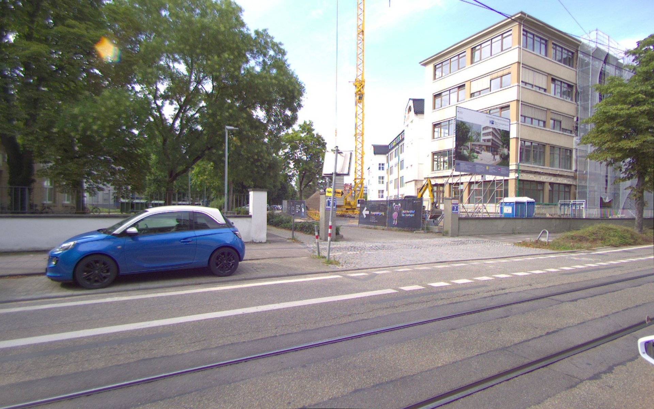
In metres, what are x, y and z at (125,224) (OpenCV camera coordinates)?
(-3.93, 0.32, 6.45)

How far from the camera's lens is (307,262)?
349 inches

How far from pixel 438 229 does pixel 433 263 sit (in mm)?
10558

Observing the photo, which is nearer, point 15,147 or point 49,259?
point 49,259

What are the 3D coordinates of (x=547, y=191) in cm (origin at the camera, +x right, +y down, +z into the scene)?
(2853, -192, 4378)

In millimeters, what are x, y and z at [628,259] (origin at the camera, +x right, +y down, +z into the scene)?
(9311, 1575, 10448)

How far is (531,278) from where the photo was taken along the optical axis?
7.25 m

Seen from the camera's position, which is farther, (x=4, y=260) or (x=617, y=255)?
(x=617, y=255)

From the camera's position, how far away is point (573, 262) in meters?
9.68

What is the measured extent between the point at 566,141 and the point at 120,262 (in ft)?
159

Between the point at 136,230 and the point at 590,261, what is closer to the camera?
the point at 136,230

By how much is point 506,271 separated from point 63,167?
18.7 meters

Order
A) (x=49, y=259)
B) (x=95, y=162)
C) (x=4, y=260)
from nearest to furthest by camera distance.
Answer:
1. (x=49, y=259)
2. (x=4, y=260)
3. (x=95, y=162)

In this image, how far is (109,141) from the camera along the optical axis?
595 inches

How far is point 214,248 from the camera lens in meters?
7.19

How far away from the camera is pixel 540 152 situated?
3863cm

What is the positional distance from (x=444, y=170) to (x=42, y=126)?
39.5m

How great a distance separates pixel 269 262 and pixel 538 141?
39714 mm

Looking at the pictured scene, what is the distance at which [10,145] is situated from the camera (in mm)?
17592

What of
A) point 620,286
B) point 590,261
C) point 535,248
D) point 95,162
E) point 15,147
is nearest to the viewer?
point 620,286

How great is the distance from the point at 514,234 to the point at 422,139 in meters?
30.5

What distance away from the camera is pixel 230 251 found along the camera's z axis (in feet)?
24.2

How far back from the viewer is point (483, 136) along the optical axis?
19.9m
